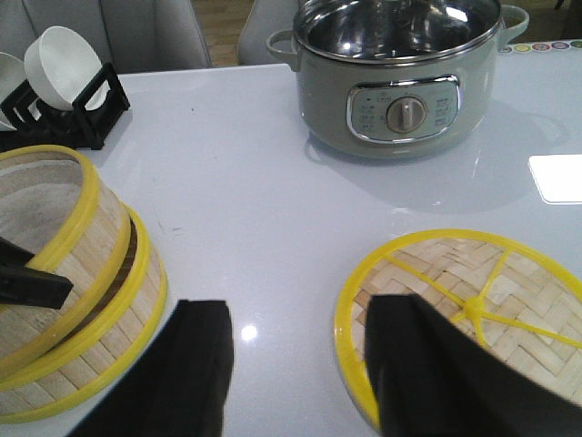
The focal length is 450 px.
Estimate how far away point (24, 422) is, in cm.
38.1
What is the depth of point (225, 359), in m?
0.10
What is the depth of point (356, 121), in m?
0.51
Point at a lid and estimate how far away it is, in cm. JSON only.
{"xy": [352, 31], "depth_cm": 59.1}
